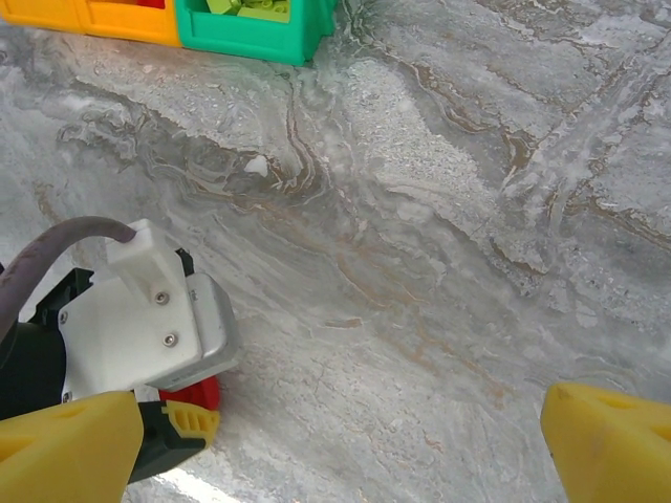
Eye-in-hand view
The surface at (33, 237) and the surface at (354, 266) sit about 11.7 in from each other.
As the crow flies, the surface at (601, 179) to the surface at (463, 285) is 4.6 in.
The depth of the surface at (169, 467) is 8.6 in.
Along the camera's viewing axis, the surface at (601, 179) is 10.6 in out.
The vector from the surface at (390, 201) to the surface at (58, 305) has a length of 8.4 in.
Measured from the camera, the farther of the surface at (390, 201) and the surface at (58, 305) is the surface at (390, 201).
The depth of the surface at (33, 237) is 14.3 in.
